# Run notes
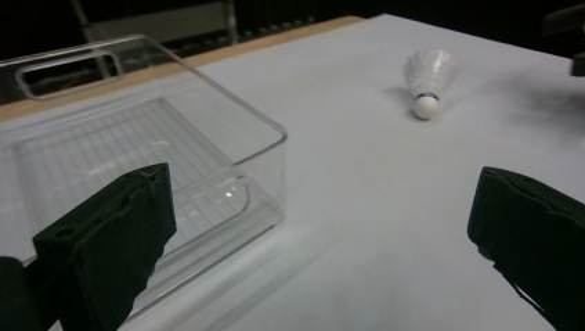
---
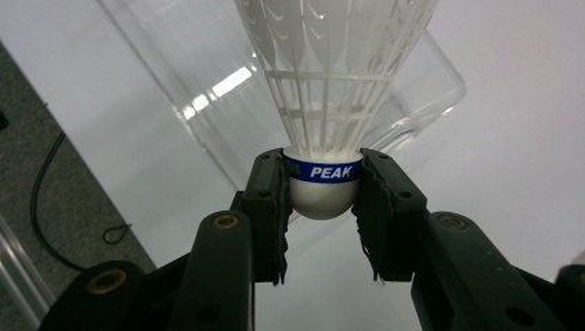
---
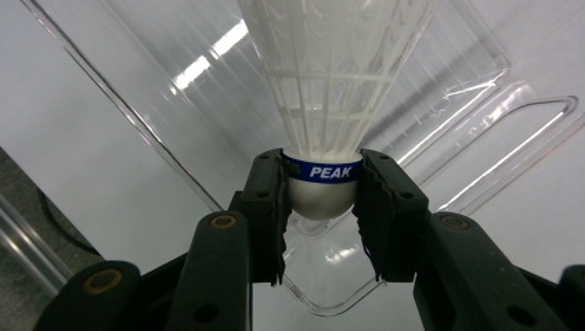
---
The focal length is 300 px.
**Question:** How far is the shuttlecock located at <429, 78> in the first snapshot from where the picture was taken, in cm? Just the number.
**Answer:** 34.2

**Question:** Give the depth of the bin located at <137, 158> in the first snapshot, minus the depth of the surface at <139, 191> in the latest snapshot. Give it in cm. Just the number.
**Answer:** 11.1

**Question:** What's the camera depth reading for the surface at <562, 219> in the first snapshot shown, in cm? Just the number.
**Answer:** 6.1

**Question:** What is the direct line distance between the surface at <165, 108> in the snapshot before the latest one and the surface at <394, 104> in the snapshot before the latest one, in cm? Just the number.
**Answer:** 19.8

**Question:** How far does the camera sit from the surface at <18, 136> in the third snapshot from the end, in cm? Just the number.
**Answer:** 30.8

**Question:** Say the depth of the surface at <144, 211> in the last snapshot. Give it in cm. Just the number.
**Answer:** 17.5

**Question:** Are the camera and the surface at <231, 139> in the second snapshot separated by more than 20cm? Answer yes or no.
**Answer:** Yes.

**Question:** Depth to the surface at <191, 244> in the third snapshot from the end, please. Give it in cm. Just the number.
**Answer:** 21.4

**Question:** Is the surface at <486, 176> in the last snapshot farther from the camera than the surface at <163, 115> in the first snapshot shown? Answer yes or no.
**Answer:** No.

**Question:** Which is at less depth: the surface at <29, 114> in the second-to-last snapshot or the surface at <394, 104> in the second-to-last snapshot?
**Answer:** surface at <394, 104> in the second-to-last snapshot

